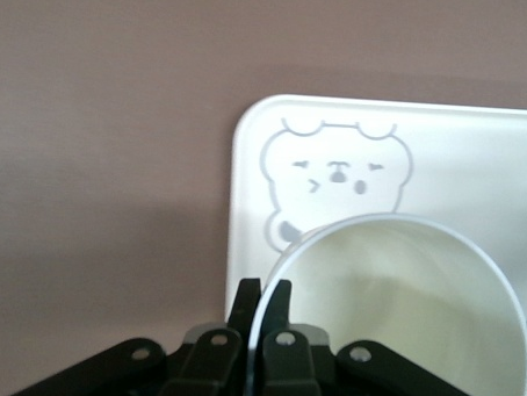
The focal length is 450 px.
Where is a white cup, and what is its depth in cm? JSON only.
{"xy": [397, 280], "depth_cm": 19.7}
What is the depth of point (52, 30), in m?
0.282
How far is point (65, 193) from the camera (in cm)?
27.9
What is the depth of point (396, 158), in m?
0.304
